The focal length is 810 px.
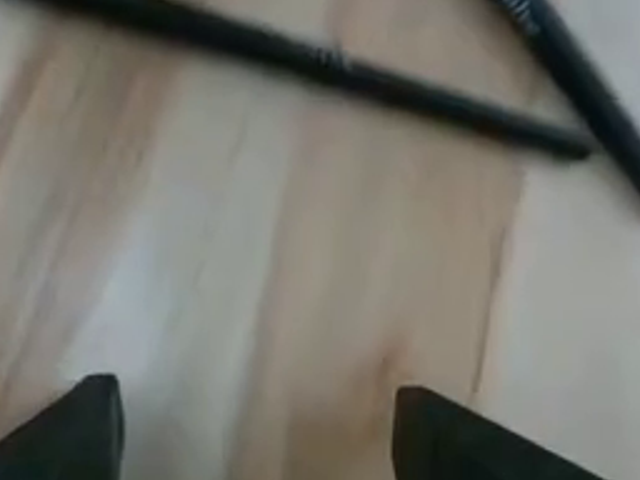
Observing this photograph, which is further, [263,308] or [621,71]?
[621,71]

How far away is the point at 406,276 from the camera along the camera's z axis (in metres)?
0.13

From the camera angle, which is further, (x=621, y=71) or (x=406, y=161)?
(x=621, y=71)

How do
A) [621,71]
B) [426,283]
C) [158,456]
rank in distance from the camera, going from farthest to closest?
[621,71], [426,283], [158,456]

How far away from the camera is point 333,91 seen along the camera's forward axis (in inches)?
5.11

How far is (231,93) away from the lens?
4.79 inches

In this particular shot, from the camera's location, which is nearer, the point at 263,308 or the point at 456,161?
the point at 263,308

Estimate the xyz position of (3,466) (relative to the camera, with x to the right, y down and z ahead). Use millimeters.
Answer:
(-30, 22, 73)

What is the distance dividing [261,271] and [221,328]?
1.1cm

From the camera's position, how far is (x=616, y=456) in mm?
144

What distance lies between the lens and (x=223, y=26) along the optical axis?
12.0 cm

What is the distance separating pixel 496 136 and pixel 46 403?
8.5 centimetres

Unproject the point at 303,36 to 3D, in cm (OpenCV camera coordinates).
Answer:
(-0.3, -3.2, 12.9)

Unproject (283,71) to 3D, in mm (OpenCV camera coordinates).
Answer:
(-6, -26, 126)

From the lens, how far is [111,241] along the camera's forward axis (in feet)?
0.36

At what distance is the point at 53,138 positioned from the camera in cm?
10.8

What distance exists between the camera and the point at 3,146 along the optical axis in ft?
0.34

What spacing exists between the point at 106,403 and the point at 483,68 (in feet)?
0.29

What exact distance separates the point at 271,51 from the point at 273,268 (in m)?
0.03

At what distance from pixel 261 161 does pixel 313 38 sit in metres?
0.02

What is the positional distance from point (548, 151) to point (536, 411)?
0.144ft

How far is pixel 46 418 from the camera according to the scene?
87mm

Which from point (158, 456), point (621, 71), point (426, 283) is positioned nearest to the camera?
point (158, 456)
